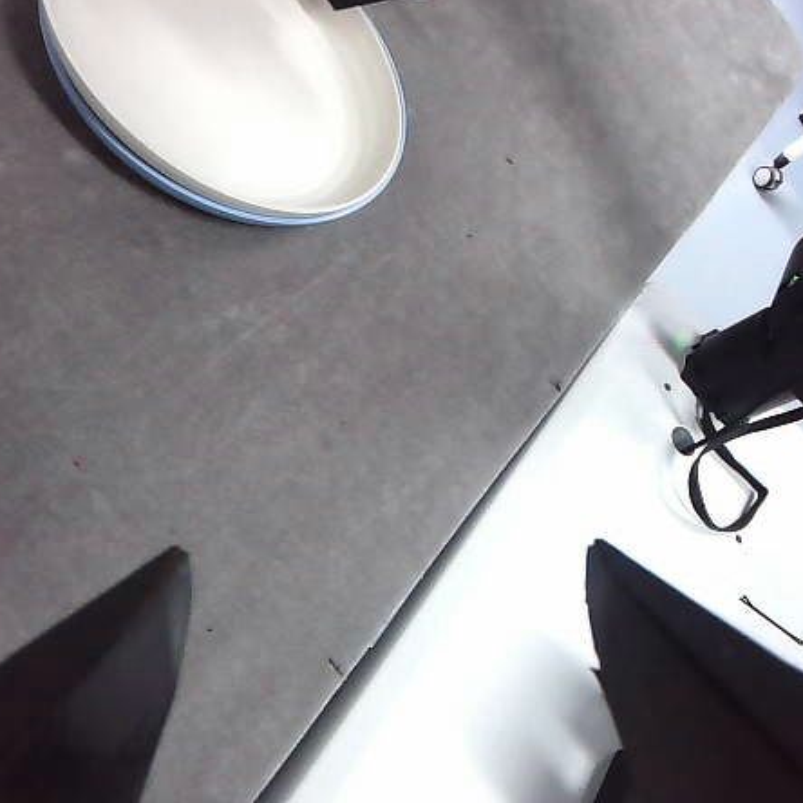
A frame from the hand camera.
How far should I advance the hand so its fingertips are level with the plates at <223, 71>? 0.372 meters.
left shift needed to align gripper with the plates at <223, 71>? Yes.
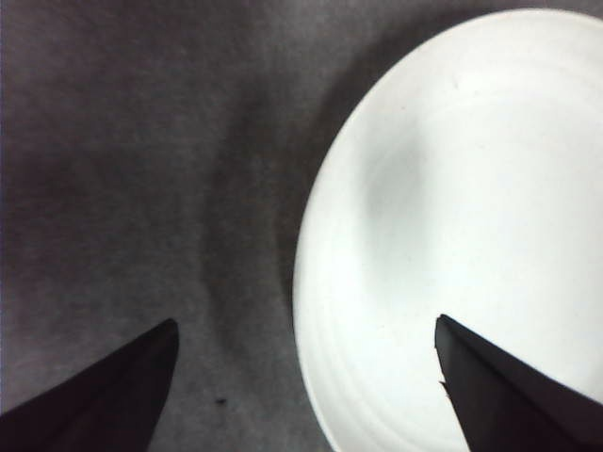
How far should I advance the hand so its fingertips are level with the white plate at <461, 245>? 0.061 meters.
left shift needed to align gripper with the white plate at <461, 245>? No.
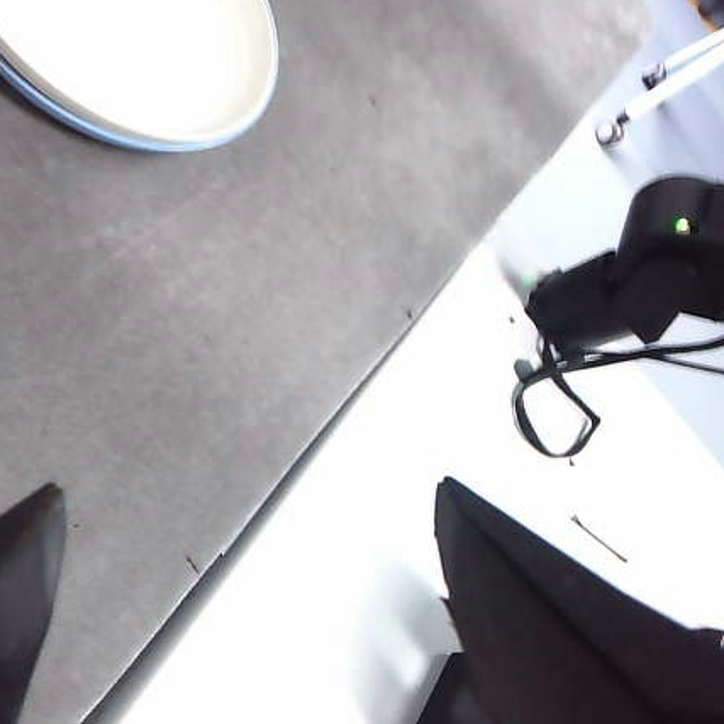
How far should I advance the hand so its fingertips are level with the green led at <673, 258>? 0.328 meters.
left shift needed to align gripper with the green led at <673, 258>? No.
